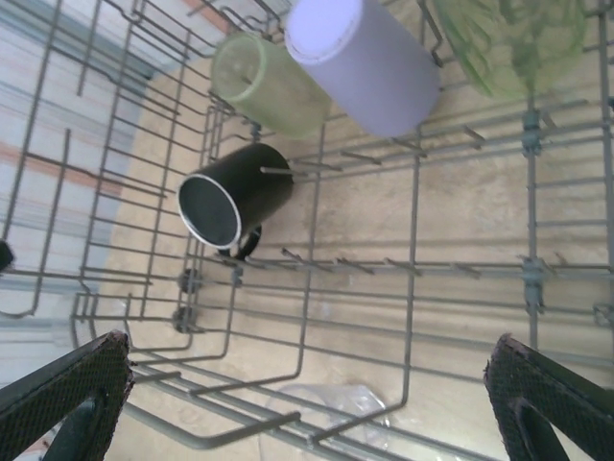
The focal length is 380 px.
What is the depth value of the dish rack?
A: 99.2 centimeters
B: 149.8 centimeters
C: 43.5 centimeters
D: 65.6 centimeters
C

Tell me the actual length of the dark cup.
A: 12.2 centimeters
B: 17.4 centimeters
A

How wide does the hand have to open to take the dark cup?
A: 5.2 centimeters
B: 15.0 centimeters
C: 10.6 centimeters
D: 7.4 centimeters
D

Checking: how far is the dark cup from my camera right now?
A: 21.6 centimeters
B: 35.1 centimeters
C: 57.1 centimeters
B

